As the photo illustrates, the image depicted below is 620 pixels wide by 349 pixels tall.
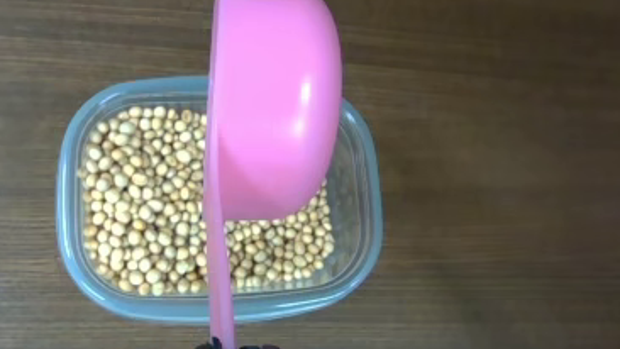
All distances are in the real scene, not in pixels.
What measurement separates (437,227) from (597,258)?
124 mm

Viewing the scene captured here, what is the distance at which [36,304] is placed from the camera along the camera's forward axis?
0.295 metres

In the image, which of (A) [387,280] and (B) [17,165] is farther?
(A) [387,280]

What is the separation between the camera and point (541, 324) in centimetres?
39.2

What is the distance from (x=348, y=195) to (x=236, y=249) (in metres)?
0.069

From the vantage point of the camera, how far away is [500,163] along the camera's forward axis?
0.407 meters

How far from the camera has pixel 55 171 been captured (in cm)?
31.2

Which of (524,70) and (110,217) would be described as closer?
(110,217)

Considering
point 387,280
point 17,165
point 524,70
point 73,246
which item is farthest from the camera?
point 524,70

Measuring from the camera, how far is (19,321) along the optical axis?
0.291 meters

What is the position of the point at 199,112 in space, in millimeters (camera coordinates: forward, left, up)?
(289, 60, 33)

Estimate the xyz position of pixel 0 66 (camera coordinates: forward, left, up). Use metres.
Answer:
(0.313, 0.189, 0.066)

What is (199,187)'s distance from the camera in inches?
11.12

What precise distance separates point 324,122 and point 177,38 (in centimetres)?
26.4

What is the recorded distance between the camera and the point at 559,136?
0.427m

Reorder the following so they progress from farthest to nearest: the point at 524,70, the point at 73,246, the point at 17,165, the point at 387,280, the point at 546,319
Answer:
the point at 524,70 → the point at 546,319 → the point at 387,280 → the point at 17,165 → the point at 73,246

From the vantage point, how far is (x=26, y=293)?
29.5cm

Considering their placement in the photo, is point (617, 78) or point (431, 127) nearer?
point (431, 127)

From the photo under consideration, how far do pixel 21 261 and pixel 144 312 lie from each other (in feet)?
0.341

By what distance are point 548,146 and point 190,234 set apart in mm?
279

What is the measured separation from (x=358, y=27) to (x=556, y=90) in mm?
159

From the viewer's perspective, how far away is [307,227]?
12.50 inches

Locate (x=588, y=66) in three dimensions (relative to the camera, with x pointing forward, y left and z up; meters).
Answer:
(0.448, -0.210, 0.082)
